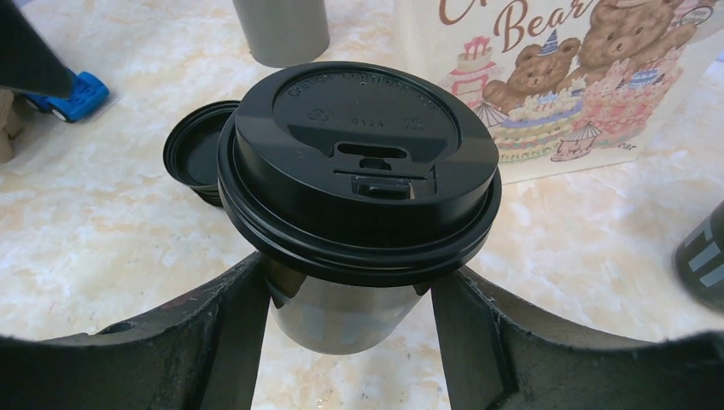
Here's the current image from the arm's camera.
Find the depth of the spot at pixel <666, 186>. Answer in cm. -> Around 33.0 centimeters.
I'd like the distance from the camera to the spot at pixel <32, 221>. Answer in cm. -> Around 35.3 centimeters.
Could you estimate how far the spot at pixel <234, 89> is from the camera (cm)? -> Around 44.3 centimeters.
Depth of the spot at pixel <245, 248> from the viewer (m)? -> Around 0.322 meters.
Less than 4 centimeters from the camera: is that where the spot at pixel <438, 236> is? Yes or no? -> No.
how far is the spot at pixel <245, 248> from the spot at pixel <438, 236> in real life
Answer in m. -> Around 0.260 meters.
